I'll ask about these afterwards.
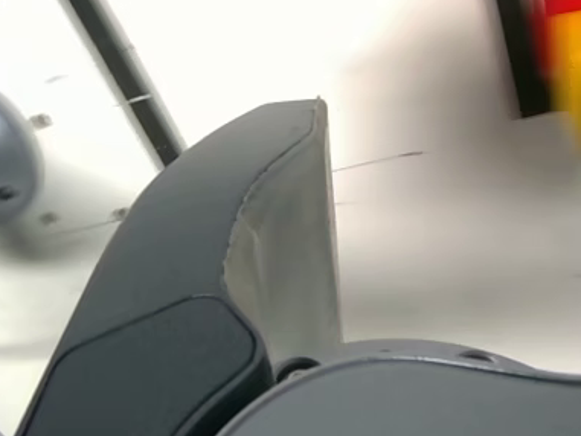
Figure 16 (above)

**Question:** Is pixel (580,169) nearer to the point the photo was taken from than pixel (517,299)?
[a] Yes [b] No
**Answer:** a

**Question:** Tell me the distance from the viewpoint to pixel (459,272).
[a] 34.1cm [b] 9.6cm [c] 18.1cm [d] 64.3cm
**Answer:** a

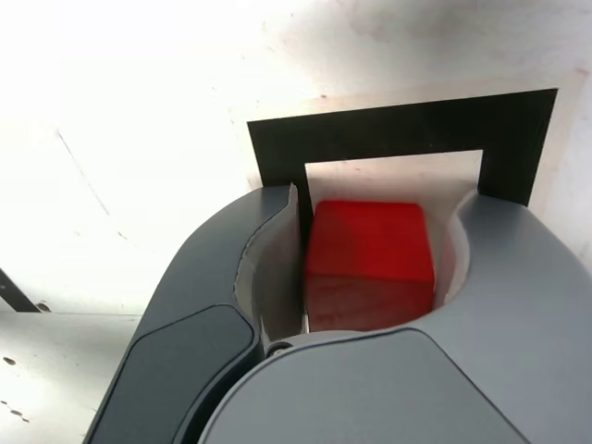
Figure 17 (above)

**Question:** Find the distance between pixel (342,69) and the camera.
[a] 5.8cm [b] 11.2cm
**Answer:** b

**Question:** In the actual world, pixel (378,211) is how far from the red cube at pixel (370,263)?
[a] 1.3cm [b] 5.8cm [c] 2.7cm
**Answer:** c

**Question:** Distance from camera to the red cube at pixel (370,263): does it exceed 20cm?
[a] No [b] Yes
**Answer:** a

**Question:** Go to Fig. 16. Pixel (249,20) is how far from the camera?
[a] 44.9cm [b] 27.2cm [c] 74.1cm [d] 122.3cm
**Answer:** b

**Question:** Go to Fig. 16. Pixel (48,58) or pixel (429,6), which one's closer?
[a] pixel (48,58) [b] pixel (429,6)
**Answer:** b

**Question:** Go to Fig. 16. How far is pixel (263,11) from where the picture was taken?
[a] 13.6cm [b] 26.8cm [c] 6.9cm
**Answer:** b

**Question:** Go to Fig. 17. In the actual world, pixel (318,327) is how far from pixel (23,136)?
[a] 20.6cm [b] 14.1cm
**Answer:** b

